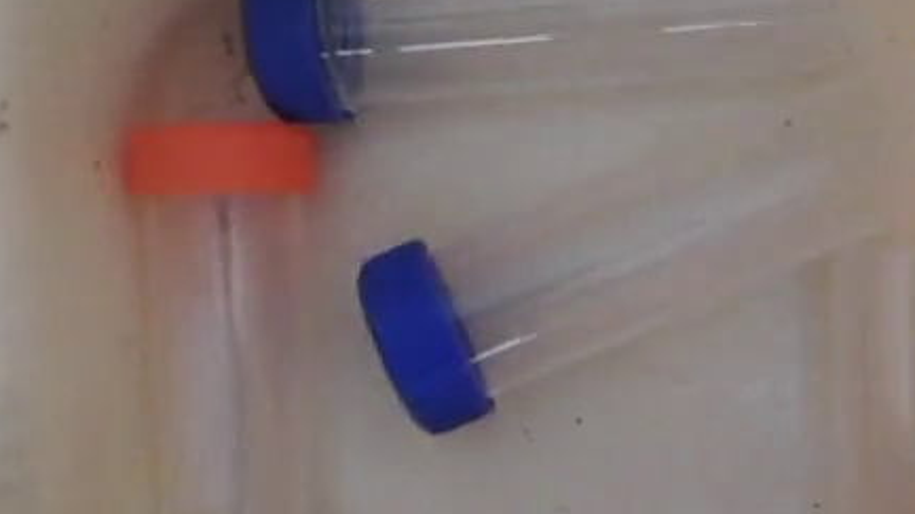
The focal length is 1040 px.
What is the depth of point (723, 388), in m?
0.200
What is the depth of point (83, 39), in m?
0.174
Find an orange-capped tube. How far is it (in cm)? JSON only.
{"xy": [216, 157], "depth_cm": 19.1}
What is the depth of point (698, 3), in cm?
19.5
